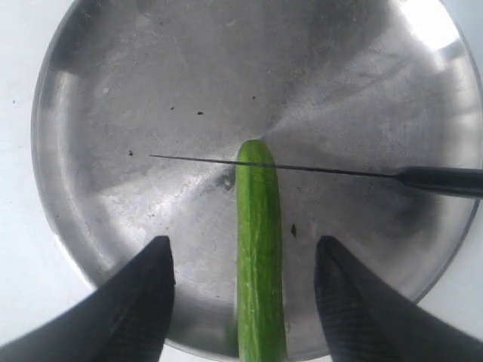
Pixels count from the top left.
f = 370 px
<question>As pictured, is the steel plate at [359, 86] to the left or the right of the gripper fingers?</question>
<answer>Right.</answer>
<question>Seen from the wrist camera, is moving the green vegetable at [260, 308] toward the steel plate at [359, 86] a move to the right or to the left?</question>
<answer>Right.</answer>
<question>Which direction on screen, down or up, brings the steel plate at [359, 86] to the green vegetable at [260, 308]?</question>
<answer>Down.</answer>
